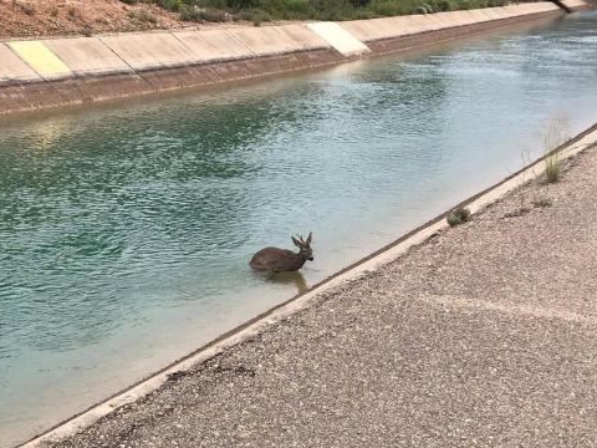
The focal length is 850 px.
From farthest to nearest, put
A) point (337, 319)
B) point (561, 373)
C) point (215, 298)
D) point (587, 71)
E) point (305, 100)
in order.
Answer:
point (587, 71)
point (305, 100)
point (215, 298)
point (337, 319)
point (561, 373)

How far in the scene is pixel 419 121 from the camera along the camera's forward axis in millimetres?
27219

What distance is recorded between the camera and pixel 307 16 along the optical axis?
52446 mm

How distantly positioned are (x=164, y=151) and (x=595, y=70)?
2784 centimetres

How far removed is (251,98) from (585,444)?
86.9 ft

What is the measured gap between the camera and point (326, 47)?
47.0 metres

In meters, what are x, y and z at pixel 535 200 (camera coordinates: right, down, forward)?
(3.97, -0.39, 14.45)

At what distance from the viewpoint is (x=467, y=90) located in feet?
114

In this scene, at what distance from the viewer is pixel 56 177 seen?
1921cm

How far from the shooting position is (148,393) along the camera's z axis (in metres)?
7.48

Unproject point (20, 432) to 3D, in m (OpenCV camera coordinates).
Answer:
(-2.68, 2.01, 8.11)

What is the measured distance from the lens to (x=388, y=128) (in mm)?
25826

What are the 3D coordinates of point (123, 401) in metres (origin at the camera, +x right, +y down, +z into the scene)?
(-1.52, 1.54, 7.36)

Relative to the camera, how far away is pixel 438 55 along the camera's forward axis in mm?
51307

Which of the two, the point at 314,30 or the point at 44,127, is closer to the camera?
the point at 44,127

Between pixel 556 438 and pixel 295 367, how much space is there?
2437mm

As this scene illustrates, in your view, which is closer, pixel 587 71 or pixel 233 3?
pixel 587 71

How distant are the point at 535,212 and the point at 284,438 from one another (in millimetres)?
8524

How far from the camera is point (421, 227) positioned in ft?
48.2

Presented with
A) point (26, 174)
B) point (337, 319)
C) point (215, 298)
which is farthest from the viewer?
point (26, 174)

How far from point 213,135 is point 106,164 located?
15.9 feet

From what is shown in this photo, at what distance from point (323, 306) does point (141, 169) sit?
1125cm

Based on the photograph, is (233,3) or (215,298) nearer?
(215,298)
